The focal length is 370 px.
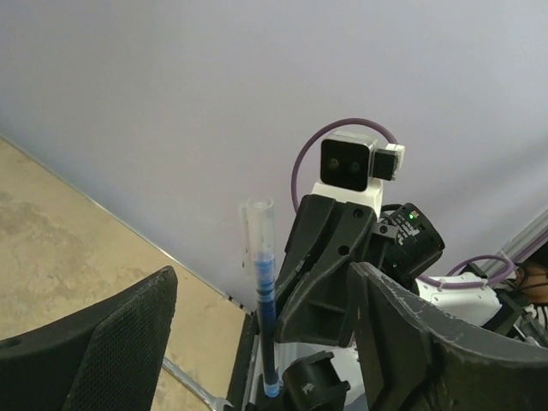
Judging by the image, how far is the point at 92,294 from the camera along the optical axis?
0.54 m

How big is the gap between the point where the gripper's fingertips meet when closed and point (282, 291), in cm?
6.8

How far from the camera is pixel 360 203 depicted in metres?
0.28

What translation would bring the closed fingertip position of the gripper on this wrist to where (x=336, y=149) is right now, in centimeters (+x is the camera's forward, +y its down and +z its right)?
(14.2, -7.0, 5.2)

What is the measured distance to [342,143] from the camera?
0.940 ft

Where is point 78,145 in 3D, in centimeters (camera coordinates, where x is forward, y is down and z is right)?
(72.8, -11.8, -38.1)

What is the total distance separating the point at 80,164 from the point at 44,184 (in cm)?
10.1

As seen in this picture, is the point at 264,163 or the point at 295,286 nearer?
the point at 295,286

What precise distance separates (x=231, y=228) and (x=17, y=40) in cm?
51.7

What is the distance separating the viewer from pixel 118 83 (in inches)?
26.99

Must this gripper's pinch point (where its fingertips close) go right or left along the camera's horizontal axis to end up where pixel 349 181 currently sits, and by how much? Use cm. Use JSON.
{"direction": "right", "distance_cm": 6.3}

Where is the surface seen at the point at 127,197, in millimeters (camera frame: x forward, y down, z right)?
(755, -16, -297)

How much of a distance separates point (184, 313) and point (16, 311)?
25.1 cm

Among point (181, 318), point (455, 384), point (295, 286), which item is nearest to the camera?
point (455, 384)

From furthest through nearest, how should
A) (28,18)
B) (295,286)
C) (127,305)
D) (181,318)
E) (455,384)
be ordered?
(28,18)
(181,318)
(295,286)
(127,305)
(455,384)

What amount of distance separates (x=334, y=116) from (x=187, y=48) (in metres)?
0.29

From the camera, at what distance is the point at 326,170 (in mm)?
299

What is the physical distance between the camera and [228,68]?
66.0cm

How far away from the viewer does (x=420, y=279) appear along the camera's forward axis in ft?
1.47

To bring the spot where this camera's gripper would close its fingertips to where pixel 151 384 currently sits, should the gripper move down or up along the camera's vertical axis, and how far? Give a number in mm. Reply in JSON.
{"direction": "down", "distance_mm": 26}

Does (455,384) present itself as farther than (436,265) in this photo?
No

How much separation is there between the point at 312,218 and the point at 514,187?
606 millimetres

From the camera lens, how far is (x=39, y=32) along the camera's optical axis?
670 mm

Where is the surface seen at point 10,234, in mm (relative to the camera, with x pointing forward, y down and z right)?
(524, 40, -369)

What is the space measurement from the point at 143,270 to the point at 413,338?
0.63 meters

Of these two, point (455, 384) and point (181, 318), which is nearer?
point (455, 384)

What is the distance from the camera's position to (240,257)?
78.0cm
